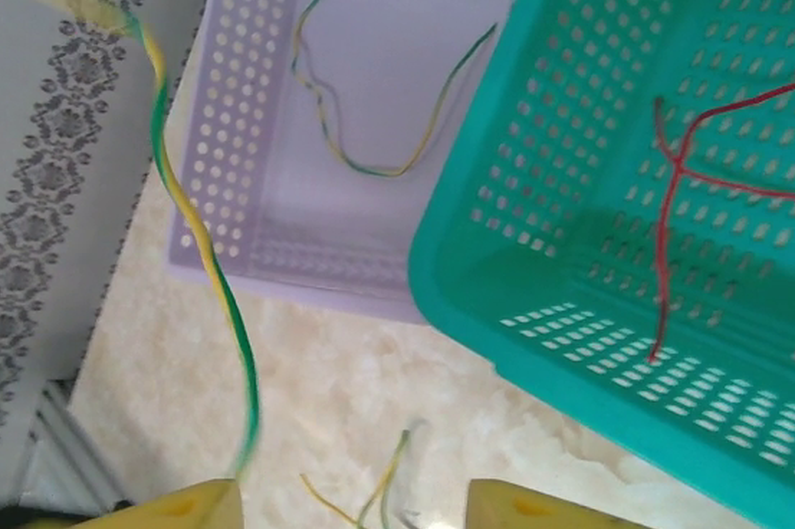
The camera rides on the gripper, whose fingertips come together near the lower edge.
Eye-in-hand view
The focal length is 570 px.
Question: Identify whether the teal basket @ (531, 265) is left or right of the gripper in the image.
Answer: right

Question: What forward advance puts the fingertips level with the teal basket? A rough figure will do.
Answer: 0.21m

